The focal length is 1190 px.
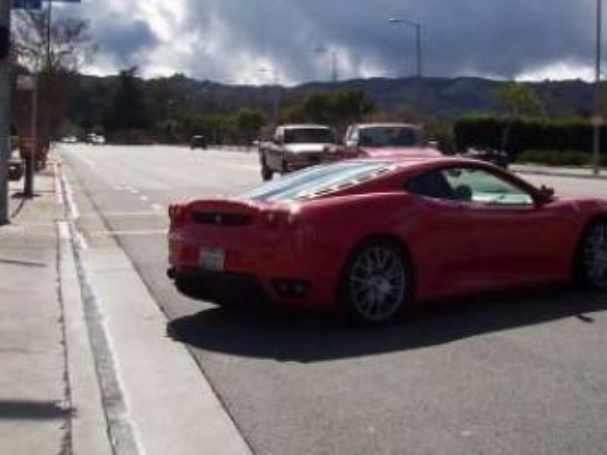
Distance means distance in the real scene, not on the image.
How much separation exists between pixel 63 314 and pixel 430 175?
318 centimetres

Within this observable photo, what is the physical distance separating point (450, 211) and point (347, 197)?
0.95m

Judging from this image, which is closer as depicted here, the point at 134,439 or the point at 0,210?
the point at 134,439

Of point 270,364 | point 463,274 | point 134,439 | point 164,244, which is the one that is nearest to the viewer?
point 134,439

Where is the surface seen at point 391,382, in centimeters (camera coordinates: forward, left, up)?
(729, -54, -95)

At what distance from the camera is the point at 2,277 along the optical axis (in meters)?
11.7

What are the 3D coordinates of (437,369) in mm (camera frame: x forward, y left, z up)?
(7619, -859, -909)

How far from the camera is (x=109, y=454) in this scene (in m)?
5.90

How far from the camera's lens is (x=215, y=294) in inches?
364

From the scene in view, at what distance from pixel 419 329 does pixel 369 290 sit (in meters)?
0.48

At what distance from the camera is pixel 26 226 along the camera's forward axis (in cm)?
1737

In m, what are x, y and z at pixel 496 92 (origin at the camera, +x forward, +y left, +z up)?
(78.13, -12.82, 8.97)

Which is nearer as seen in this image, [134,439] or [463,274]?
[134,439]

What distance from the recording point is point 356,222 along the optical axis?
8862 mm

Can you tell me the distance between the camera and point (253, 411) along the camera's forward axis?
670 centimetres

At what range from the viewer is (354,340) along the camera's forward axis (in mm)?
8635

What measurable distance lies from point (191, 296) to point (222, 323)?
373 mm

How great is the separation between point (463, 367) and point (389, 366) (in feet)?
1.57

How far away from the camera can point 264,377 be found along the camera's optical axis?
755 centimetres

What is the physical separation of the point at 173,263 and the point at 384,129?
58.9 ft

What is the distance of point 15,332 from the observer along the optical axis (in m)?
8.88

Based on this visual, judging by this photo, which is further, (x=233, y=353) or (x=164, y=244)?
(x=164, y=244)

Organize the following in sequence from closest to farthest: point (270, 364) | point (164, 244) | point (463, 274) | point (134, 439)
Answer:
1. point (134, 439)
2. point (270, 364)
3. point (463, 274)
4. point (164, 244)
